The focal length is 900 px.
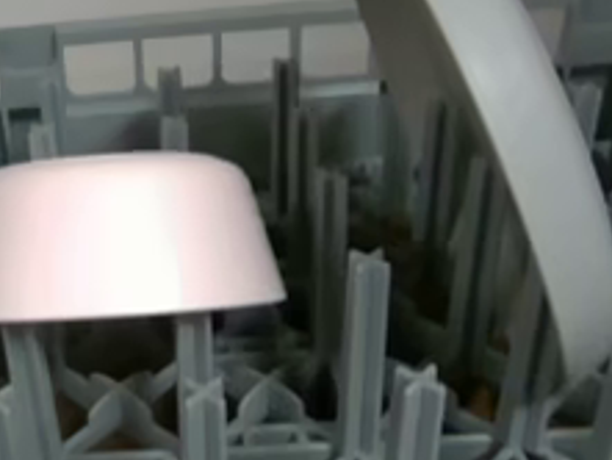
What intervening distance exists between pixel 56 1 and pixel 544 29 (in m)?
0.293

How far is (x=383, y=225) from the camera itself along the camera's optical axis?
435 millimetres

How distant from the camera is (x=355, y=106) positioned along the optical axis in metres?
0.462

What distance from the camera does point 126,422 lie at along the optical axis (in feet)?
1.063

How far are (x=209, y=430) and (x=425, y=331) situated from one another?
16.2 cm

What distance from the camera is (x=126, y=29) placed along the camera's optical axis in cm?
43.2

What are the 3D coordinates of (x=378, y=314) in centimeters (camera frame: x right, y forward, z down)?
(2.0, 28.1, 2.5)

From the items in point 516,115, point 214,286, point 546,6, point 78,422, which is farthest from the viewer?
point 546,6

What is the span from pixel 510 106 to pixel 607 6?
10.38 inches

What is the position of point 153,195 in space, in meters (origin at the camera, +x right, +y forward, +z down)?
(-0.046, 0.270, -0.010)

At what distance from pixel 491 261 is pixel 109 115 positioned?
21.1 centimetres

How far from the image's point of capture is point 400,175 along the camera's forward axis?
0.458 m

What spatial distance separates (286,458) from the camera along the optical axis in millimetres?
315

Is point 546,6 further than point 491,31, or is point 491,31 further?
point 546,6

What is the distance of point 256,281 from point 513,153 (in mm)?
88

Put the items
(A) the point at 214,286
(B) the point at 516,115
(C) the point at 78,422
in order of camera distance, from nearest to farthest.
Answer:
(B) the point at 516,115 → (A) the point at 214,286 → (C) the point at 78,422

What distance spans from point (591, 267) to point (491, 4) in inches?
2.72

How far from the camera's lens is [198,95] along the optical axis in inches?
18.21

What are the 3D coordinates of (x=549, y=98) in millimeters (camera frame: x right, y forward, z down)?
(56, 233, -32)

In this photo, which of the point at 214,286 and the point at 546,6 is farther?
the point at 546,6

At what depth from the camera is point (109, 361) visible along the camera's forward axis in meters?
0.361

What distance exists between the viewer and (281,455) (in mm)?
315

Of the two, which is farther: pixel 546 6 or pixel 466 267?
pixel 546 6
